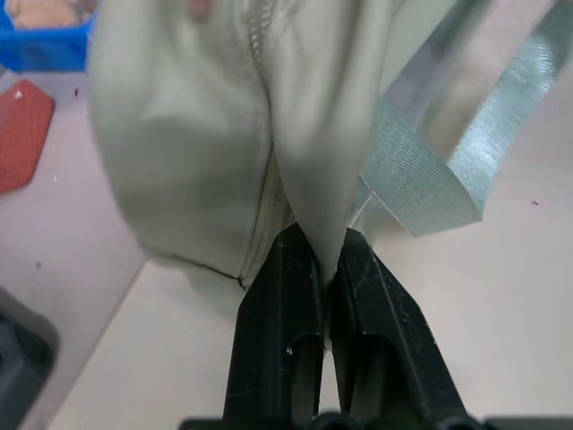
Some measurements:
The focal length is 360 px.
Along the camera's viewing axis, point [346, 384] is 7 cm out.
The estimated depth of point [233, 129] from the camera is 8 cm.
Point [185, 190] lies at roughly 9 cm from the camera.
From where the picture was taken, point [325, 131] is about 6 cm away.
